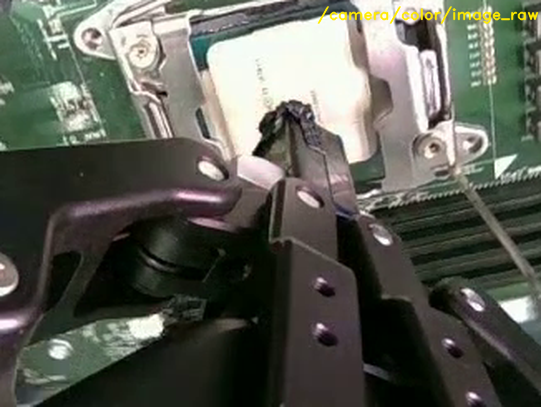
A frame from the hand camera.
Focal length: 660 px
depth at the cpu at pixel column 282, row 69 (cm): 16.9
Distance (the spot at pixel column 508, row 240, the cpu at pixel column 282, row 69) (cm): 9.2
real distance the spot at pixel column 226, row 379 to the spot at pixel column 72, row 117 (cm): 12.2
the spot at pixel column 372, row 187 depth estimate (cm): 19.5
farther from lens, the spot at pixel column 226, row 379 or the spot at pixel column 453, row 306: spot at pixel column 453, row 306
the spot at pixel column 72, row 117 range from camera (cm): 18.3
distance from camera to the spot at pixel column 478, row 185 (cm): 20.0
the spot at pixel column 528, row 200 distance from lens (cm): 20.1
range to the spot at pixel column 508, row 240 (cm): 20.6
